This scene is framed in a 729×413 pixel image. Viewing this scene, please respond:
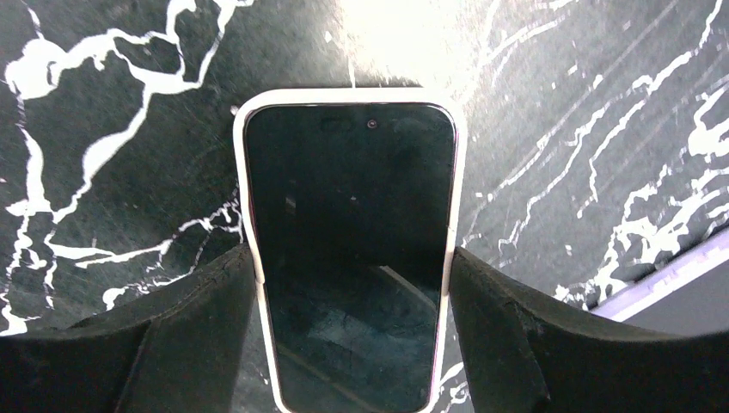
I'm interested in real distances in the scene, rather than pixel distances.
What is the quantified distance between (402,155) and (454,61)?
41 mm

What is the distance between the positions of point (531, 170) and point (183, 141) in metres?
0.135

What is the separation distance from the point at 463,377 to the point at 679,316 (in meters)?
0.119

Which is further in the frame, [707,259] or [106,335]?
[707,259]

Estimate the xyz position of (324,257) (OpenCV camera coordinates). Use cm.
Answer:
(-1.2, 1.7, 13.7)

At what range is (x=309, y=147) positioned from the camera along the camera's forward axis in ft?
0.391

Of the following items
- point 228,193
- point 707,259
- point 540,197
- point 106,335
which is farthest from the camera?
point 707,259

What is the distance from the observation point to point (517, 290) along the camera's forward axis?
0.316 ft

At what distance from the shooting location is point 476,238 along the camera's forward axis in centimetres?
16.5

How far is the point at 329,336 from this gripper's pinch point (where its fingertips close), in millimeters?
36

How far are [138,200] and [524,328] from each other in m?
0.130

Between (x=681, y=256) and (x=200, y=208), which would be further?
(x=681, y=256)

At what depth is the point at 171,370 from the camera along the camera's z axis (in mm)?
79

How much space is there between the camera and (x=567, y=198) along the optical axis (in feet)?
0.535

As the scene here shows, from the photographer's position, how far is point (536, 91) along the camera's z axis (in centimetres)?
13.9

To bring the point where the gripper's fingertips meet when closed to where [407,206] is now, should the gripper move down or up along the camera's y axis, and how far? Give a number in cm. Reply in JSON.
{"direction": "up", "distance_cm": 1.9}

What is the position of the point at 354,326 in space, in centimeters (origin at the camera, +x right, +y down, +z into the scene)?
(-0.1, 4.7, 15.0)

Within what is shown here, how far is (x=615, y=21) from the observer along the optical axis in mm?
132

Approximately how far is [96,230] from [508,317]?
0.141 meters

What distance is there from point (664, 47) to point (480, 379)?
0.462ft

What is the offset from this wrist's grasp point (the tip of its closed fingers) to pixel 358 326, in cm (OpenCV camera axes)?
(0.3, 2.9, 0.1)

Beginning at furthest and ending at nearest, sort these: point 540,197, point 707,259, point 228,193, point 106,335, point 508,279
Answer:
point 707,259
point 540,197
point 228,193
point 508,279
point 106,335

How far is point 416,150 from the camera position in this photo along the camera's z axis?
0.118 m

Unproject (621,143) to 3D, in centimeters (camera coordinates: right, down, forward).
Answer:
(11.1, -2.8, 15.5)

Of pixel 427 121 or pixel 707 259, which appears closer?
pixel 427 121

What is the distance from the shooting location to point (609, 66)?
0.456 ft

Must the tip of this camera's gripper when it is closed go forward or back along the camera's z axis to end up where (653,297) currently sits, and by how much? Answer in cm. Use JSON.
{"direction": "forward", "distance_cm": 3.5}
